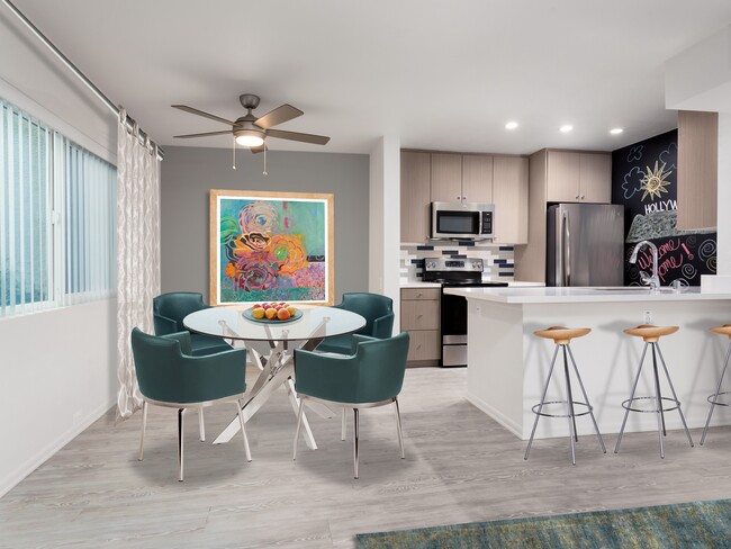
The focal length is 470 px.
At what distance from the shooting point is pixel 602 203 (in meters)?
5.58

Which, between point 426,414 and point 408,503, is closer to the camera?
point 408,503

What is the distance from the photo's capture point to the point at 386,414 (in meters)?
3.56

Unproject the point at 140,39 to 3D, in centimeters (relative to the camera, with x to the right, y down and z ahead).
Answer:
(-136, -142, 285)

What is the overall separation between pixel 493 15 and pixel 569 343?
6.65 ft

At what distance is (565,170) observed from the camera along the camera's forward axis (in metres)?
5.46

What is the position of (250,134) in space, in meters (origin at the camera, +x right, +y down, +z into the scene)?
(-0.86, -1.05, 3.54)

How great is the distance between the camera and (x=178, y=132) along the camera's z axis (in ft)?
15.5

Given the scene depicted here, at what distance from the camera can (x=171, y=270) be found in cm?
527

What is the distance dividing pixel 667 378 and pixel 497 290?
1233 millimetres

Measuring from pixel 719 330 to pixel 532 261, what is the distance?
272 cm

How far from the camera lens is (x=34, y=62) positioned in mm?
2762

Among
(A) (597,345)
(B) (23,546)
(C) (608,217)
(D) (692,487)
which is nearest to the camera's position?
(B) (23,546)

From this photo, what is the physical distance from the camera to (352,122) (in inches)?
175

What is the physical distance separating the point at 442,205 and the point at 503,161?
39.9 inches

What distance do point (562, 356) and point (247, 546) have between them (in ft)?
7.11

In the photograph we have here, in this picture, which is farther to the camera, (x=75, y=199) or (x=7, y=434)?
(x=75, y=199)

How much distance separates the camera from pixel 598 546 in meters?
1.94

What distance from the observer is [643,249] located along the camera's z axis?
5.07 m

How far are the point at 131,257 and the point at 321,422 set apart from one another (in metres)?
2.06

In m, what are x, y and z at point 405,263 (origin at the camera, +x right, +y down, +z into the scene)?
(0.49, -0.13, 5.79)

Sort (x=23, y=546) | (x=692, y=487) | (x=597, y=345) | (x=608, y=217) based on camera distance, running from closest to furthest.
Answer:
(x=23, y=546) → (x=692, y=487) → (x=597, y=345) → (x=608, y=217)
